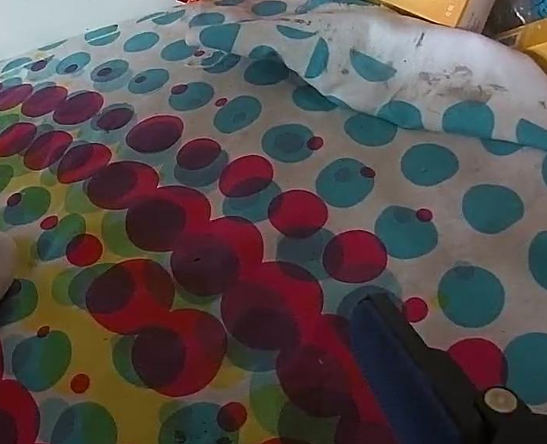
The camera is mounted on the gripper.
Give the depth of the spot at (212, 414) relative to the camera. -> 139 mm
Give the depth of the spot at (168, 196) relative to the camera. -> 200 mm
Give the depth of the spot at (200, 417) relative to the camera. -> 138 mm
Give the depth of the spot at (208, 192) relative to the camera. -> 199 mm
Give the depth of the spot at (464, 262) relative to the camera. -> 165 mm
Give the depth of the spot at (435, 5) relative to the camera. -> 211 mm
